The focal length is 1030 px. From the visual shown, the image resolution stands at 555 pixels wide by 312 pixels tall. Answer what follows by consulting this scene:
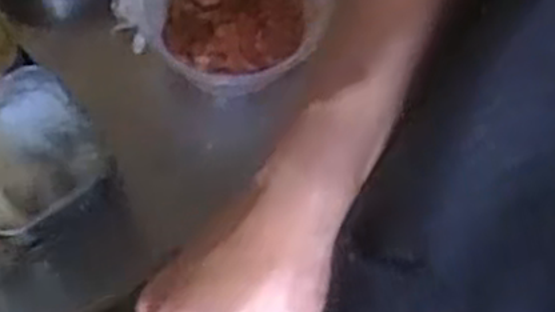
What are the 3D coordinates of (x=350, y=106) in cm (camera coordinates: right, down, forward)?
(3.2, -2.2, 45.6)

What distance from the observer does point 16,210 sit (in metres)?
0.759

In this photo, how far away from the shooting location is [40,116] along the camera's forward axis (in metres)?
0.781

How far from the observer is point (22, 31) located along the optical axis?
2.659 ft

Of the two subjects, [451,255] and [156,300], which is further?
[156,300]

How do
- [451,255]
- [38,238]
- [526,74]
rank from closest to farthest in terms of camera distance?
1. [526,74]
2. [451,255]
3. [38,238]

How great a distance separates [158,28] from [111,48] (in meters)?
0.042

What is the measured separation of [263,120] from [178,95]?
7.4 cm

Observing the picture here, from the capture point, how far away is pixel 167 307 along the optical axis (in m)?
0.465

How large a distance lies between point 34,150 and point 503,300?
1.567 ft

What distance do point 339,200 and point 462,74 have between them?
9.7 cm

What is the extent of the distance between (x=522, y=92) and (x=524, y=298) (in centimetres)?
7.8

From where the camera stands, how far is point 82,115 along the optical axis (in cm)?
74.6

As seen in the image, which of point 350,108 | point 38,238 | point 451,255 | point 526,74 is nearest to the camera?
point 526,74

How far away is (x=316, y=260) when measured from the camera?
45.8 cm

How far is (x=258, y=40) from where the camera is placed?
0.783 m

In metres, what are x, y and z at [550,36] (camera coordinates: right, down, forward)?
(0.087, -0.038, 0.332)

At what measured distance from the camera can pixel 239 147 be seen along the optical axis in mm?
806

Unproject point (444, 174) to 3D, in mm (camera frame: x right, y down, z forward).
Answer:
(65, 7, 400)

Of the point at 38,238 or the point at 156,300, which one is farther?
the point at 38,238

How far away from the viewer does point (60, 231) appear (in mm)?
754

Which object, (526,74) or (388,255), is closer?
(526,74)

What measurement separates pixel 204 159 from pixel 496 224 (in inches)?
17.50
